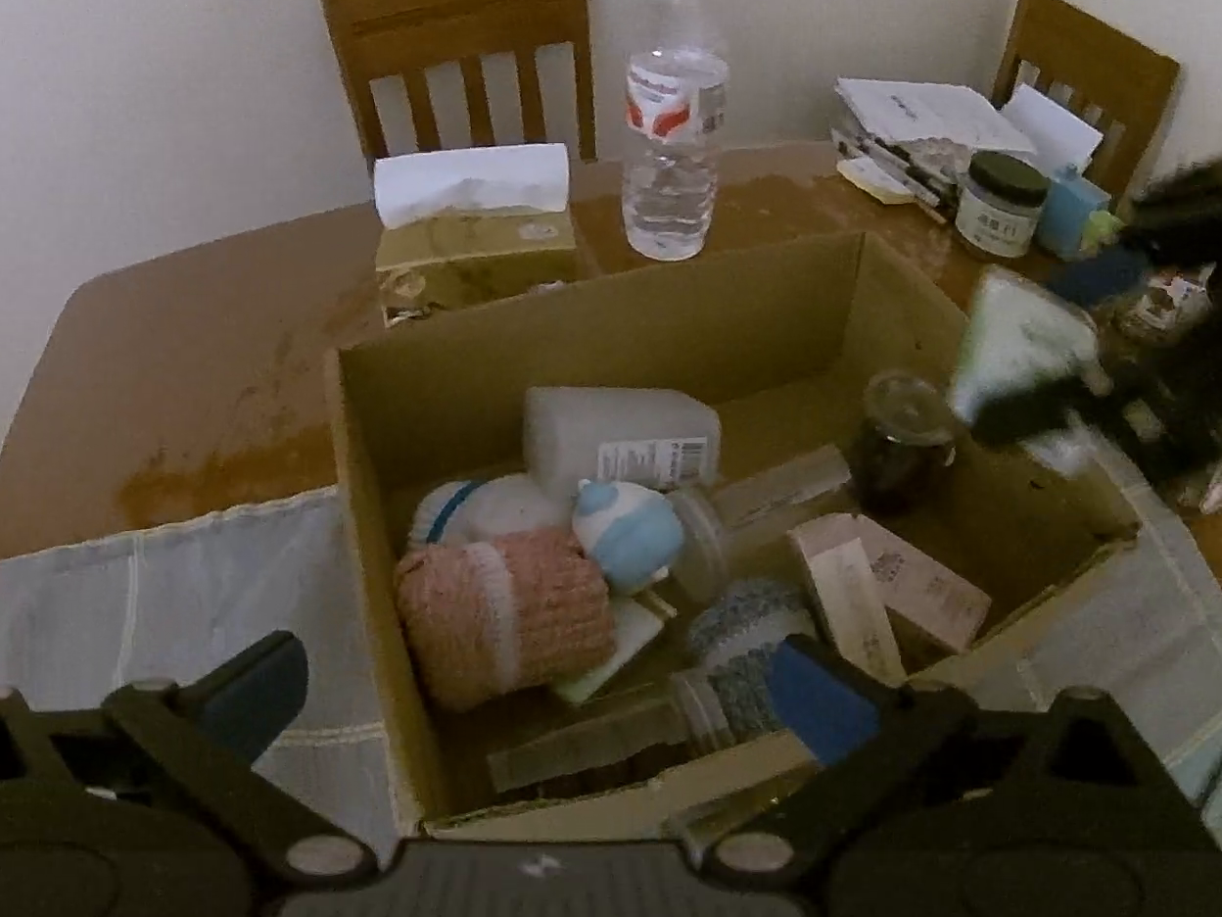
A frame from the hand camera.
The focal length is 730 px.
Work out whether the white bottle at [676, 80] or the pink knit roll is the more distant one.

white bottle

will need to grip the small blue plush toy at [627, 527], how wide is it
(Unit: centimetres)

4.0

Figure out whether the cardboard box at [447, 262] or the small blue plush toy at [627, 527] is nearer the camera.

small blue plush toy

